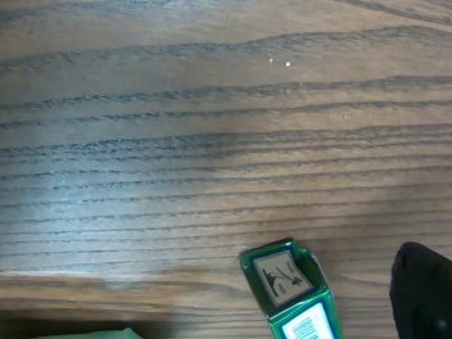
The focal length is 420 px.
### Which half, top or bottom, does the black barcode at (302, 329) occupy after the frame is given a three-quarter turn clockwise?
top

### With 12 o'clock as straight ahead, which is closer to the direction of the black barcode at (302, 329) for a viewer in front of the camera looking back at it: 9 o'clock or 3 o'clock?
9 o'clock

